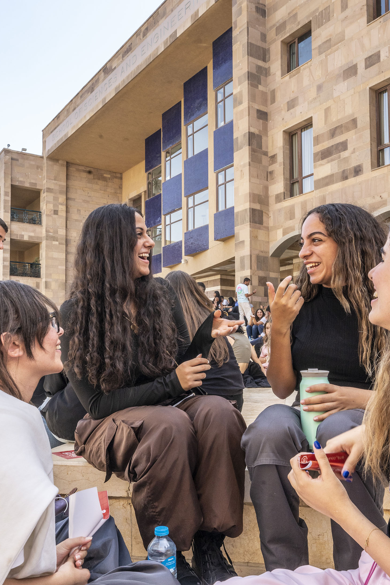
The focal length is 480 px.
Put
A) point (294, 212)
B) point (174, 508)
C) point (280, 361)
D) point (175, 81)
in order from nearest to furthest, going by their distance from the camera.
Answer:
point (174, 508) < point (280, 361) < point (294, 212) < point (175, 81)

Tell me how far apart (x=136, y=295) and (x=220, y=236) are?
14.1m

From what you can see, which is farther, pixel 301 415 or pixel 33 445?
pixel 301 415

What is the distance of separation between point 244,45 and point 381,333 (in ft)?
47.2

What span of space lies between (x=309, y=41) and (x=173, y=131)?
301 inches

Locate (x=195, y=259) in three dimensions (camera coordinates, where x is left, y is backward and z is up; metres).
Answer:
(0.01, -18.24, 1.23)

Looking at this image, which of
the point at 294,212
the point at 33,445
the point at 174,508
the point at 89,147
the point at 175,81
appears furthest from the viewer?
the point at 89,147

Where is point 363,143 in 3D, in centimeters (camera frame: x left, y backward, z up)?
(-411, -1216, 362)

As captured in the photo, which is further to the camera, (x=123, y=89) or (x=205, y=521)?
(x=123, y=89)

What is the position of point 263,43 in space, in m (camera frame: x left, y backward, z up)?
(-2.01, -14.84, 7.32)

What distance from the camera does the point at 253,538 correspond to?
92.7 inches

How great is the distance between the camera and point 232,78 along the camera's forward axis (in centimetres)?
1629

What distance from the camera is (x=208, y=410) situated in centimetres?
213

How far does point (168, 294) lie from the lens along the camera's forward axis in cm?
275

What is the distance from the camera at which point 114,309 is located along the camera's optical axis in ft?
7.94

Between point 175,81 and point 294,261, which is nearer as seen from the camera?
point 294,261

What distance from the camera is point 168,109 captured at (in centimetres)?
2091

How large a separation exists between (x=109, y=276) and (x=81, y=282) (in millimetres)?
160

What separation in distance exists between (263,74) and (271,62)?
1.38 ft

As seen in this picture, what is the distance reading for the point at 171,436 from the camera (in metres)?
2.01

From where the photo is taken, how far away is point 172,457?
1.98 metres

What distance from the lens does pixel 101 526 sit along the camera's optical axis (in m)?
1.80

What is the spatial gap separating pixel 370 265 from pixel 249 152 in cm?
1260
